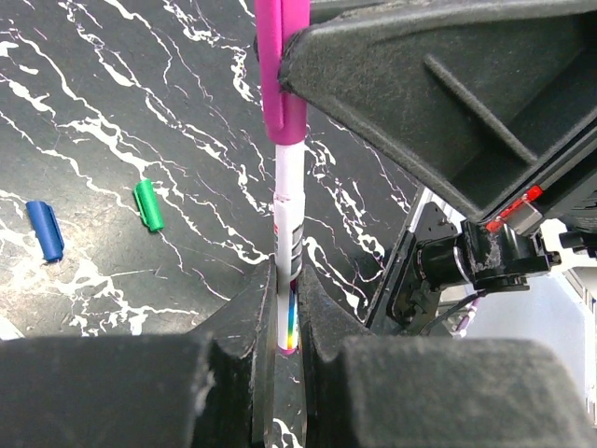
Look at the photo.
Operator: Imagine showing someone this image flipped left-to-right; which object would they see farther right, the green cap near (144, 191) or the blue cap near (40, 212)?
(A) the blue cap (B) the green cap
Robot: A
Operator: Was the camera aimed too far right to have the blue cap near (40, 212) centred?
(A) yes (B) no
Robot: A
